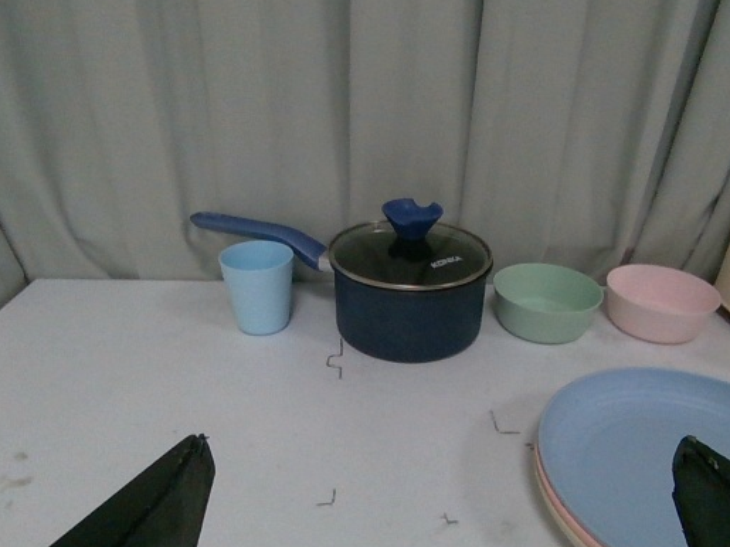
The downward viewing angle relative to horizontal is 25°.
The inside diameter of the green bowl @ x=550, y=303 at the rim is 0.110m.
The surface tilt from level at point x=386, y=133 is 82°.
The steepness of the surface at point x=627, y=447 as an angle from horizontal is 5°.
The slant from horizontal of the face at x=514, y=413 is 0°.
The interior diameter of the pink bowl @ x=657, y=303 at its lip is 0.113m.
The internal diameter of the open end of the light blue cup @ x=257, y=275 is 0.066m.
